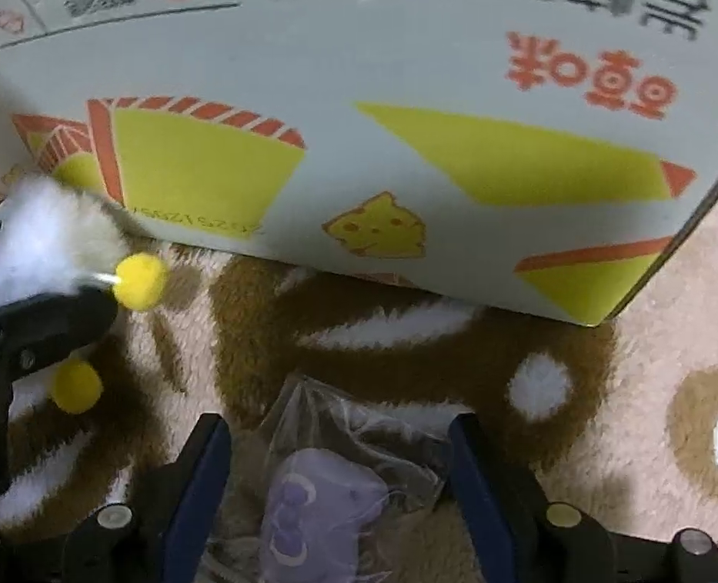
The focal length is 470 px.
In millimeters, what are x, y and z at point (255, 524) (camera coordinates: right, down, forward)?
(-27, 62, 113)

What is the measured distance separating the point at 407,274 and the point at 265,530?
0.074 meters

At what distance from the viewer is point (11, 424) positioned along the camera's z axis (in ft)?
0.428

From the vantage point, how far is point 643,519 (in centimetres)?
9.9

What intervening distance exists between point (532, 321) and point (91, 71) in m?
0.118

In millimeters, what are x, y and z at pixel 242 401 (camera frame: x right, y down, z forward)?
(-32, 30, 126)

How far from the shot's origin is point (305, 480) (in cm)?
11.1

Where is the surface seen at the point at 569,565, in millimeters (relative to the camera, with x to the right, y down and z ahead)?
(34, 43, 61)

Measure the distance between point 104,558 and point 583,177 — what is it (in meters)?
0.095

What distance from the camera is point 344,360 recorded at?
0.126 meters

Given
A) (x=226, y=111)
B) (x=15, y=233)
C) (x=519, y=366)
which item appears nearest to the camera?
(x=226, y=111)

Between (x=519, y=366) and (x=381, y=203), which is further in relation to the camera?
(x=519, y=366)

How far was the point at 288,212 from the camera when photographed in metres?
0.097

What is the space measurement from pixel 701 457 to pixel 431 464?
3.16 inches

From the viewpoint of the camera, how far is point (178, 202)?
4.10 inches

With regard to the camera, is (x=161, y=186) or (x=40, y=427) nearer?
(x=161, y=186)

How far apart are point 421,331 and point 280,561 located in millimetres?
71

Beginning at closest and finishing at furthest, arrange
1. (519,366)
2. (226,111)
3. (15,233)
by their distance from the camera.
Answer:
(226,111), (15,233), (519,366)

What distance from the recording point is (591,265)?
84 mm

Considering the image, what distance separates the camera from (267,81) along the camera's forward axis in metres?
0.063

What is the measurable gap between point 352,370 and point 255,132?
7.1cm

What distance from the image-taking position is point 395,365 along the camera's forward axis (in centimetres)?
12.3

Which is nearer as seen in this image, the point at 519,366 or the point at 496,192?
the point at 496,192
